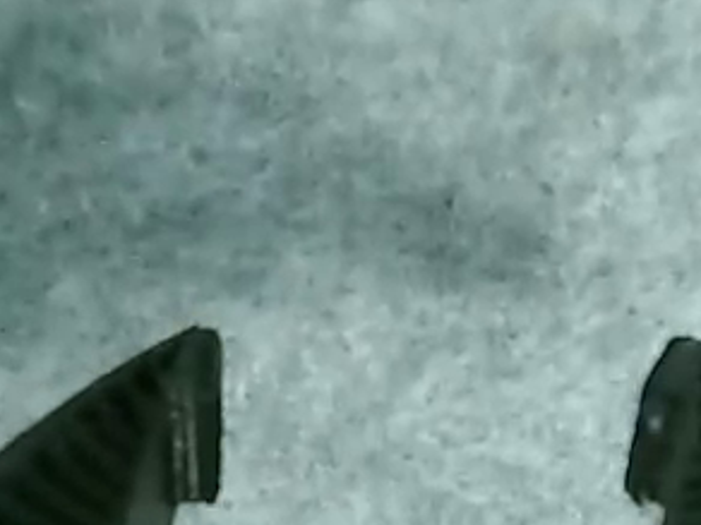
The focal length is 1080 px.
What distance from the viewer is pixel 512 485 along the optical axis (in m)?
0.148

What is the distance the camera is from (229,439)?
144 millimetres

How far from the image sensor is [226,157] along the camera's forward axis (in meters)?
0.132

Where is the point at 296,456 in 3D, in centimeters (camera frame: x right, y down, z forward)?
(-0.7, 2.5, 14.5)

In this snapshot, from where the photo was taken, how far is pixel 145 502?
0.102 m

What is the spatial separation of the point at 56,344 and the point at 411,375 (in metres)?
0.046

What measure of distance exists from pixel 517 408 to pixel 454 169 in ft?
0.110

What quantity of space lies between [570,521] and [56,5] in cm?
9.4

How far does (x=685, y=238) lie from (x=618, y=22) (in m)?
0.029

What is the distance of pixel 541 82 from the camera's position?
13.0cm

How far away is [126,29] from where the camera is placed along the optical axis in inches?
4.97

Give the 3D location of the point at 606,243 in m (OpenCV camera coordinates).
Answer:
(0.032, -0.003, 0.138)

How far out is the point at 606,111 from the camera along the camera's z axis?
13.2cm

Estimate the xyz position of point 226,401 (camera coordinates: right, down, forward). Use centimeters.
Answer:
(-1.6, 1.8, 14.3)

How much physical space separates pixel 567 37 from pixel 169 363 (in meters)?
0.060

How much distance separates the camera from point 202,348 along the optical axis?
4.66 inches

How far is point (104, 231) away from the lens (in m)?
0.134

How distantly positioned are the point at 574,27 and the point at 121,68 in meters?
0.055
